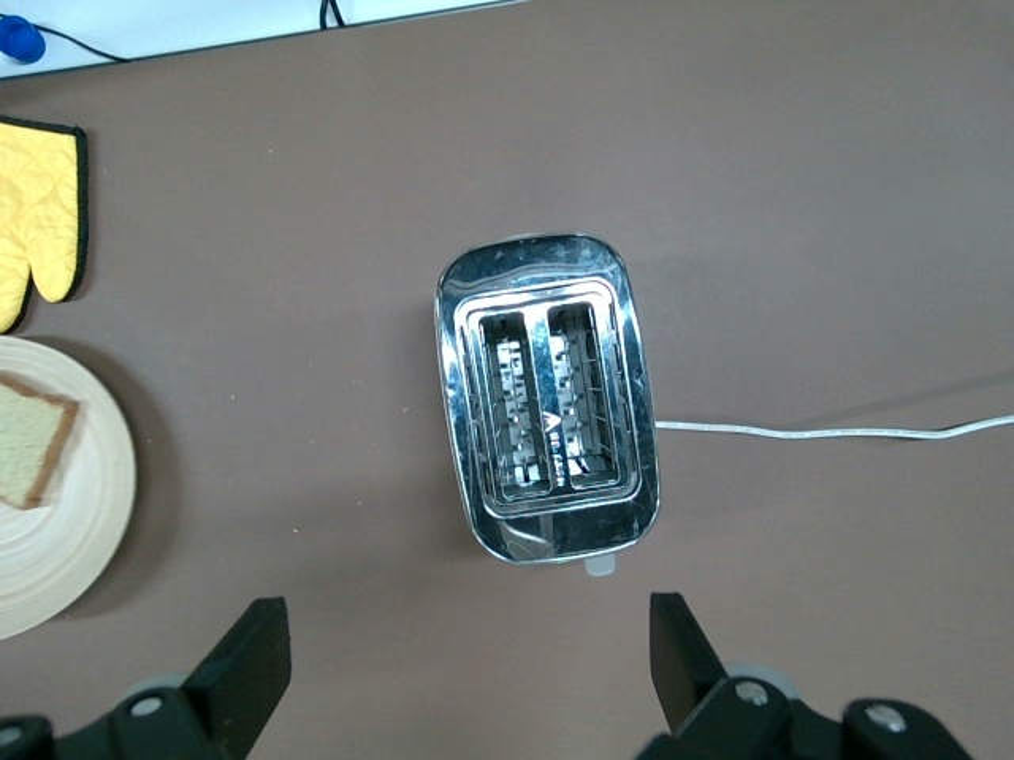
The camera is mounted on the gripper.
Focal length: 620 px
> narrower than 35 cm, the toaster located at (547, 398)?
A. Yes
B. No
A
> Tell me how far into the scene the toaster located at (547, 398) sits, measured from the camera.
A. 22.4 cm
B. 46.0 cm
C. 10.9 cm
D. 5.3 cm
B
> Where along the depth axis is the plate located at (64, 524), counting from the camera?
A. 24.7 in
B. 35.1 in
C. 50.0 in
A
